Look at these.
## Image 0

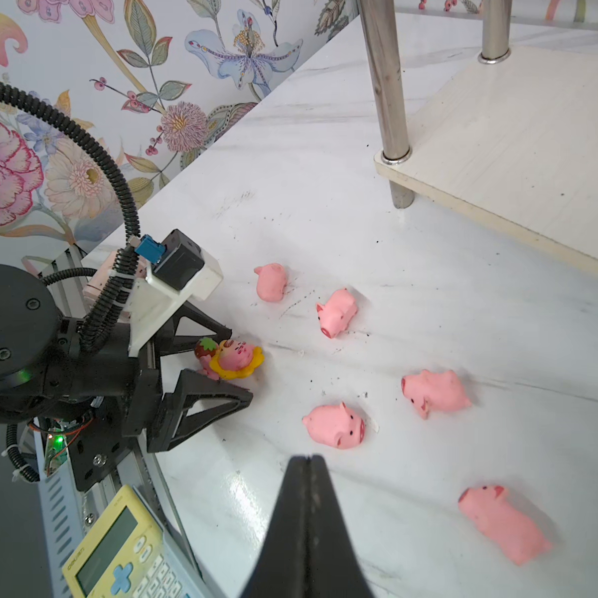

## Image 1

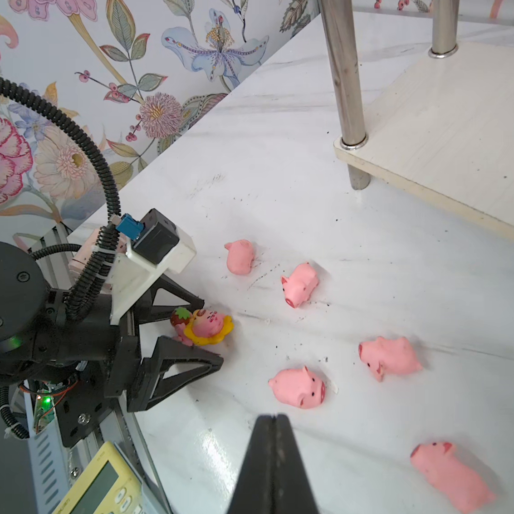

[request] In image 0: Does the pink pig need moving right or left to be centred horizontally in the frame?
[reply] left
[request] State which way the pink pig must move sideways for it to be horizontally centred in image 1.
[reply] left
